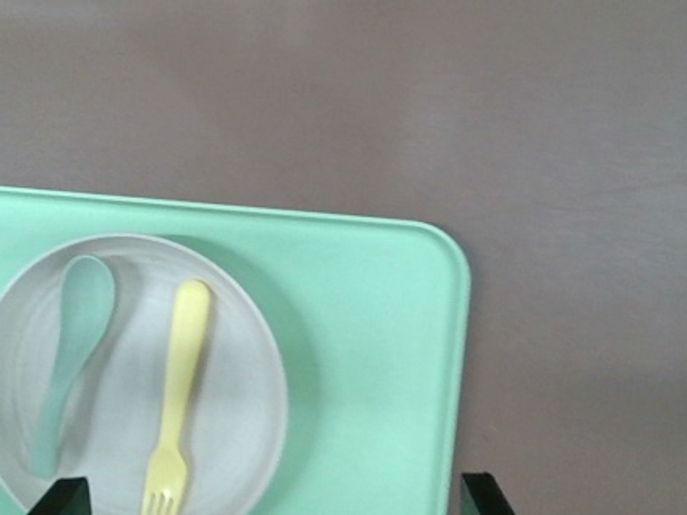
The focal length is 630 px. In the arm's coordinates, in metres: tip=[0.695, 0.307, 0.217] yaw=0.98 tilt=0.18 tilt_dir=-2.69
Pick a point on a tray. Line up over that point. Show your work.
Tray: pixel (363, 297)
Where the gripper would land: (352, 347)
Error right in the picture ≈ 0.007 m
Error up in the picture ≈ 0.030 m
Picture right, in the arm's axes = (cos(yaw), sin(yaw)) = (cos(0.98), sin(0.98)) = (0.557, 0.830)
Picture up, in the arm's axes = (-sin(yaw), cos(yaw)) = (-0.830, 0.557)
Move = error right × picture right + error up × picture up = 0.007 × (0.557, 0.830) + 0.030 × (-0.830, 0.557) = (-0.021, 0.023) m
New position = tip + move = (0.695, 0.307) + (-0.021, 0.023) = (0.674, 0.330) m
Distance to move = √((-0.021)² + 0.023²) = 0.031 m
Lined up already (within 0.02 m)? 0.031 ≥ 0.02, so no
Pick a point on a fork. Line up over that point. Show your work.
Fork: pixel (169, 470)
Where the gripper would land: (352, 347)
Error right in the picture ≈ -0.114 m
Error up in the picture ≈ -0.078 m
Picture right, in the arm's axes = (cos(yaw), sin(yaw)) = (cos(0.98), sin(0.98)) = (0.557, 0.830)
Picture up, in the arm's axes = (-sin(yaw), cos(yaw)) = (-0.830, 0.557)
Move = error right × picture right + error up × picture up = -0.114 × (0.557, 0.830) + (-0.078) × (-0.830, 0.557) = (0.001, -0.138) m
New position = tip + move = (0.695, 0.307) + (0.001, -0.138) = (0.696, 0.169) m
Distance to move = √(0.001² + (-0.138)²) = 0.138 m
Lined up already (within 0.02 m)? 0.138 ≥ 0.02, so no
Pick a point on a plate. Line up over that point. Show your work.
Plate: pixel (234, 438)
Where the gripper would land: (352, 347)
Error right in the picture ≈ -0.074 m
Error up in the picture ≈ -0.058 m
Picture right, in the arm's axes = (cos(yaw), sin(yaw)) = (cos(0.98), sin(0.98)) = (0.557, 0.830)
Picture up, in the arm's axes = (-sin(yaw), cos(yaw)) = (-0.830, 0.557)
Move = error right × picture right + error up × picture up = -0.074 × (0.557, 0.830) + (-0.058) × (-0.830, 0.557) = (0.007, -0.094) m
New position = tip + move = (0.695, 0.307) + (0.007, -0.094) = (0.702, 0.213) m
Distance to move = √(0.007² + (-0.094)²) = 0.094 m
Lined up already (within 0.02 m)? 0.094 ≥ 0.02, so no
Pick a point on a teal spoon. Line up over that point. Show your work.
Teal spoon: pixel (89, 287)
Where the gripper would land: (352, 347)
Error right in the picture ≈ -0.157 m
Error up in the picture ≈ 0.038 m
Picture right, in the arm's axes = (cos(yaw), sin(yaw)) = (cos(0.98), sin(0.98)) = (0.557, 0.830)
Picture up, in the arm's axes = (-sin(yaw), cos(yaw)) = (-0.830, 0.557)
Move = error right × picture right + error up × picture up = -0.157 × (0.557, 0.830) + 0.038 × (-0.830, 0.557) = (-0.119, -0.109) m
New position = tip + move = (0.695, 0.307) + (-0.119, -0.109) = (0.576, 0.198) m
Distance to move = √((-0.119)² + (-0.109)²) = 0.161 m
Lined up already (within 0.02 m)? 0.161 ≥ 0.02, so no
